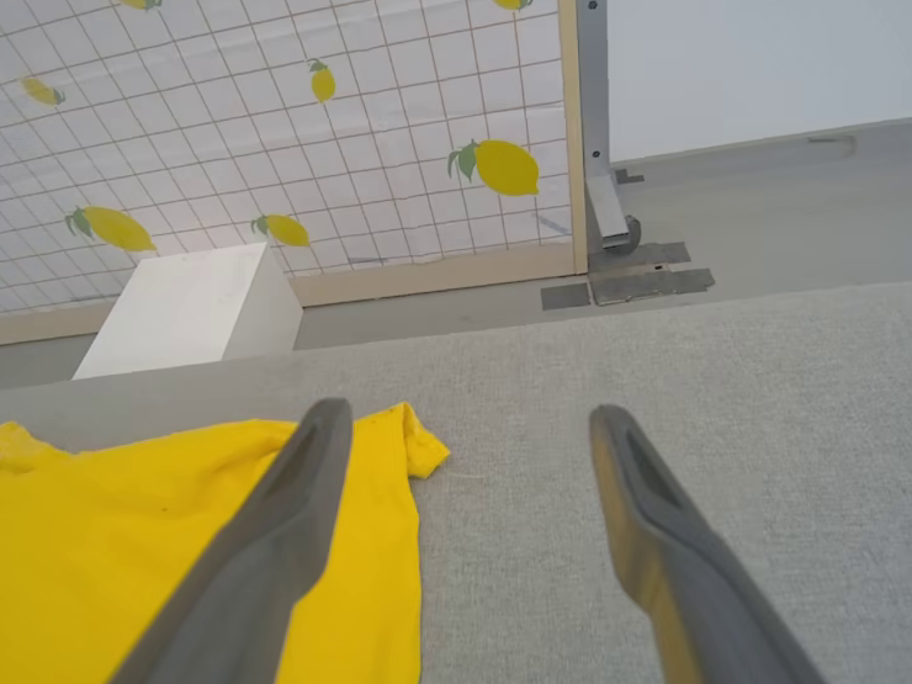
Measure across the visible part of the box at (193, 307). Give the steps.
Real size: about 26.9 cm
Edge pixels: (106, 319), (294, 295)
Size in the image = sqrt((294 - 106)^2 + (319 - 295)^2) = 190 px
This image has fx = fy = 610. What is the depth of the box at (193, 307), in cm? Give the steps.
Distance from the camera = focal length * real size / size in the image = 610 * 26.9 / 190 = 86.4 cm
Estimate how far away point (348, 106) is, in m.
0.756
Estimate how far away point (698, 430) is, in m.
0.315
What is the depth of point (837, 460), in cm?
29.2
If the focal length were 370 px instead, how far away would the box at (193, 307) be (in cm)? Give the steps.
Distance from the camera = focal length * real size / size in the image = 370 * 26.9 / 190 = 52.4 cm
